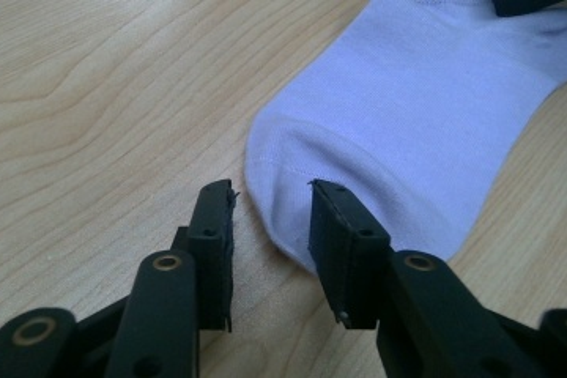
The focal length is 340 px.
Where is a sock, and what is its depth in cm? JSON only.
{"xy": [394, 122], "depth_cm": 12.2}
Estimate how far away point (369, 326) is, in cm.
7.6
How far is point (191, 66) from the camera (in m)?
0.141
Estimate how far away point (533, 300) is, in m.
0.110
